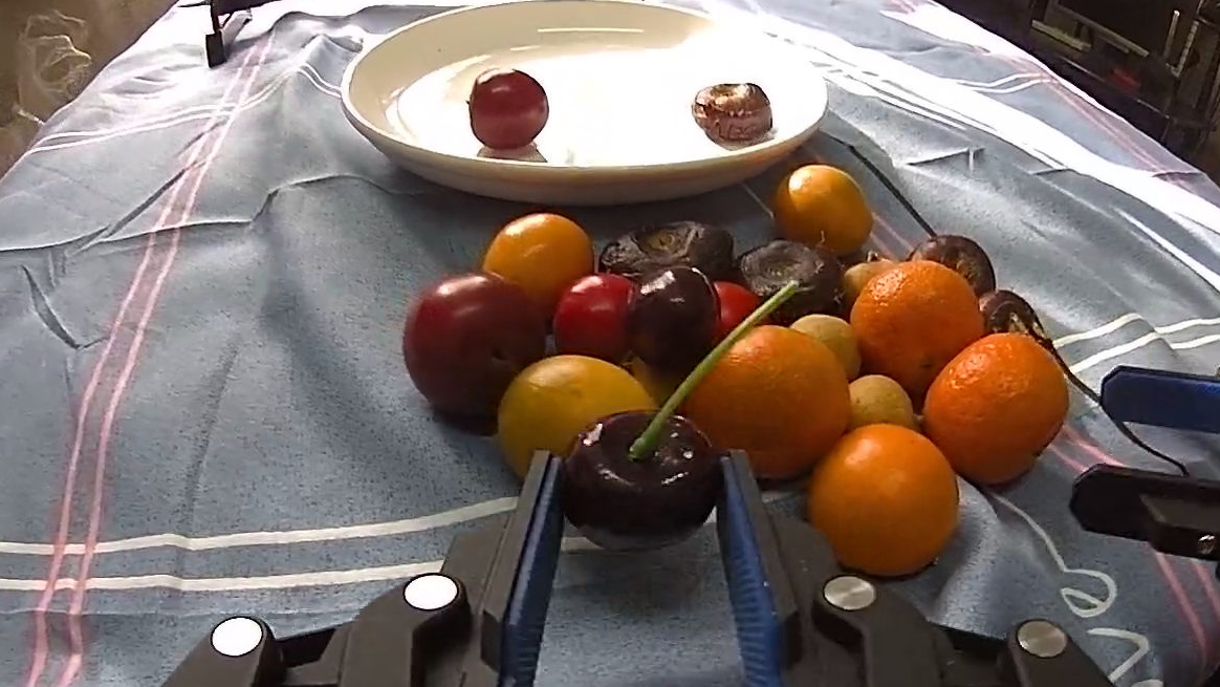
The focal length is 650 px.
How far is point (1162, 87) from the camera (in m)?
0.888
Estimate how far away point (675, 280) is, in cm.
17.1
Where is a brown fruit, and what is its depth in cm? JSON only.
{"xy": [732, 113], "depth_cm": 30.6}
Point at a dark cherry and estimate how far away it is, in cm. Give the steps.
Pixel: (643, 480)
Edge pixels: (563, 478), (721, 478)
Span in pixels = 721 - 563 = 158 px
True span ≈ 2.8 cm
Distance from the camera = focal length * true span / span in pixels = 650 * 2.8 / 158 = 11.5 cm
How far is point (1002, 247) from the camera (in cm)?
26.8
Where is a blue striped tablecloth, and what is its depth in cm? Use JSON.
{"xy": [122, 360], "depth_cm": 18.3}
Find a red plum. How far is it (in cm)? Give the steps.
Pixel: (509, 108)
Edge pixels: (469, 114), (548, 109)
Span in pixels = sqrt((548 - 469)^2 + (114 - 109)^2) = 79 px
True span ≈ 3.6 cm
Distance from the camera = focal length * true span / span in pixels = 650 * 3.6 / 79 = 29.6 cm
